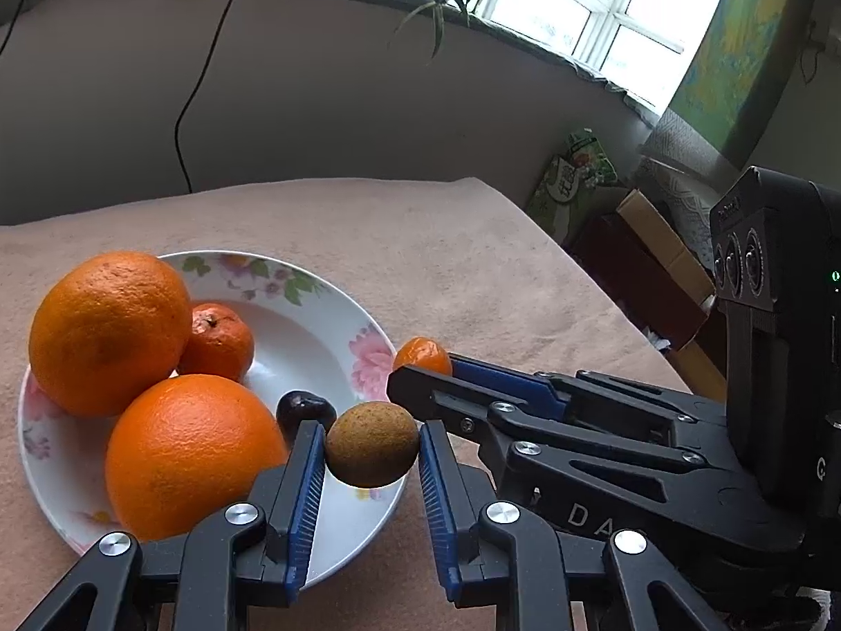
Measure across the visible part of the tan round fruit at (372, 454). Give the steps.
Actual span ≈ 2.4 cm
Edges: (372, 401), (372, 488)
Span in the image = 488 - 401 = 87 px
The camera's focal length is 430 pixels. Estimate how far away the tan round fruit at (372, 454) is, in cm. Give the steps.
Distance from the camera = focal length · actual span / span in the image = 430 · 2.4 / 87 = 11.9 cm
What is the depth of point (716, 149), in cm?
109.5
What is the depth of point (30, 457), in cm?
11.7
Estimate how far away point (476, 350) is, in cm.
27.1
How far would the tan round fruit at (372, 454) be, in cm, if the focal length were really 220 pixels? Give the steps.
Distance from the camera = focal length · actual span / span in the image = 220 · 2.4 / 87 = 6.1 cm
